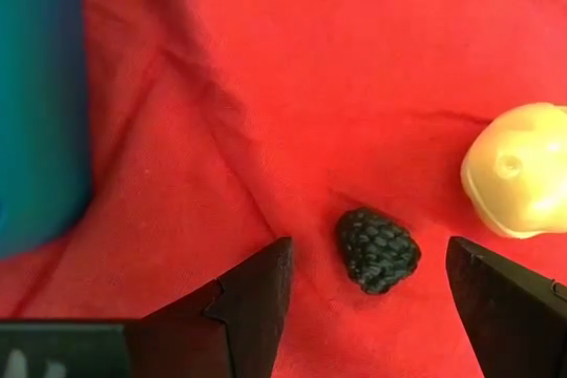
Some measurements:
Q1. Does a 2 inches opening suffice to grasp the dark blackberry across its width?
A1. yep

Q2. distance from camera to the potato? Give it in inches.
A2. 4.1

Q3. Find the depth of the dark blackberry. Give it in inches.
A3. 4.4

